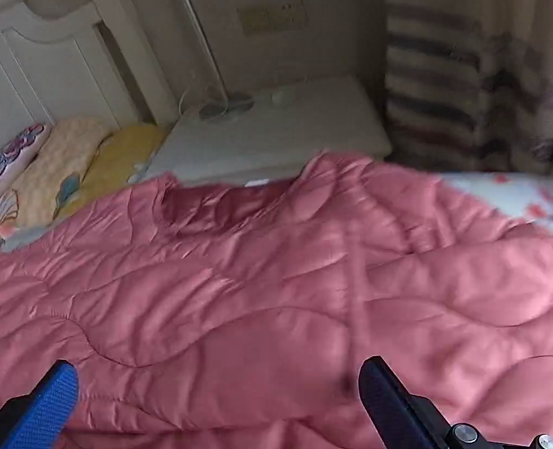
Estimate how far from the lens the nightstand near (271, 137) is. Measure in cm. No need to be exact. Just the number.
73

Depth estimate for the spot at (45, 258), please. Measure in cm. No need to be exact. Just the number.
26

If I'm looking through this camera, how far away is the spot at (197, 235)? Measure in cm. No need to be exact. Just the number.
27

